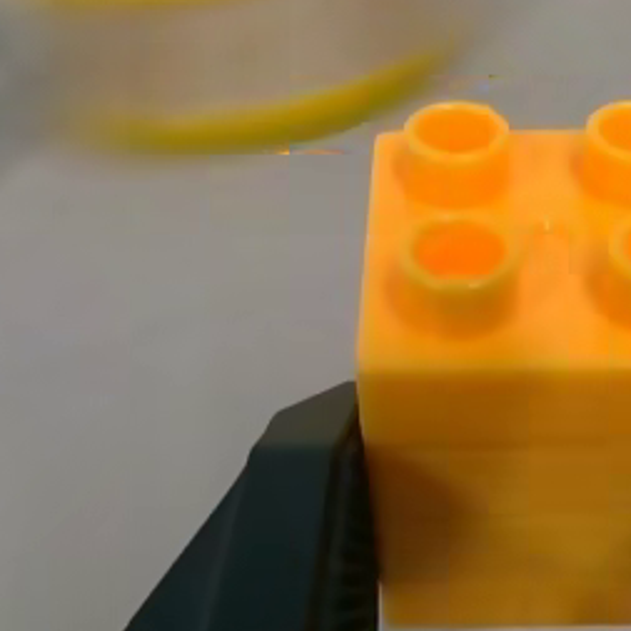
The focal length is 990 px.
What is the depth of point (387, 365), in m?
0.074
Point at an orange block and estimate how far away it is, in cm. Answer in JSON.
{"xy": [559, 370], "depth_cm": 7.4}
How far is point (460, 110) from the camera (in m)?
0.085
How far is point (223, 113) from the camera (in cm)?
31.0
